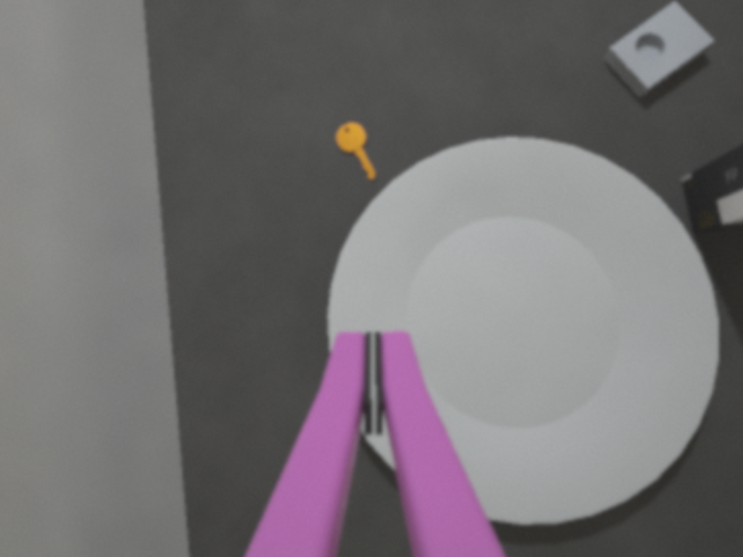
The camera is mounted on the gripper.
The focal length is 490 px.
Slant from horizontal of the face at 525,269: 0°
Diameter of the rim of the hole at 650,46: 2.1 cm
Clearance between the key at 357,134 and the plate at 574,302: 2.6 cm
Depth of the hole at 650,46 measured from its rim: 0.9 cm
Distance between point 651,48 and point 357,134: 23.6 cm
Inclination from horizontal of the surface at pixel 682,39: 0°
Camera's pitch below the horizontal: 82°
